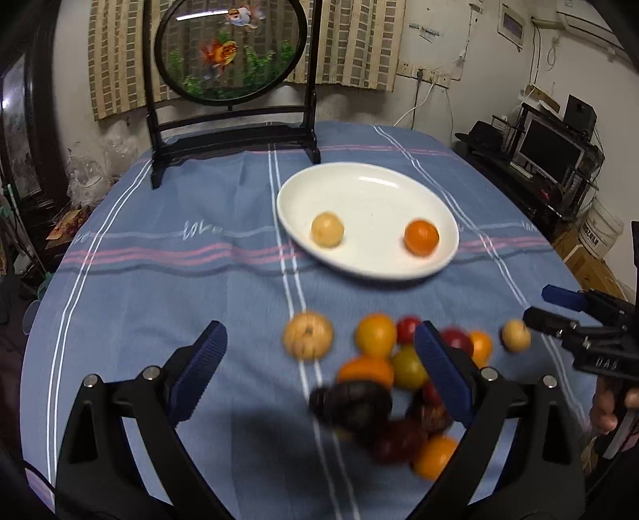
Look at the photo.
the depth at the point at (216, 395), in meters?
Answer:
0.17 meters.
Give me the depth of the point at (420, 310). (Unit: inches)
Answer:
It's 10 inches away.
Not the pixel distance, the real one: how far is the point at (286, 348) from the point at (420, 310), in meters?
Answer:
The distance is about 0.15 meters.
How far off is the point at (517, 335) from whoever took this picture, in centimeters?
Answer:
Around 19 centimeters.
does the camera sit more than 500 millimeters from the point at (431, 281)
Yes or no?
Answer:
No
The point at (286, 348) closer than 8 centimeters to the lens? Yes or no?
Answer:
No
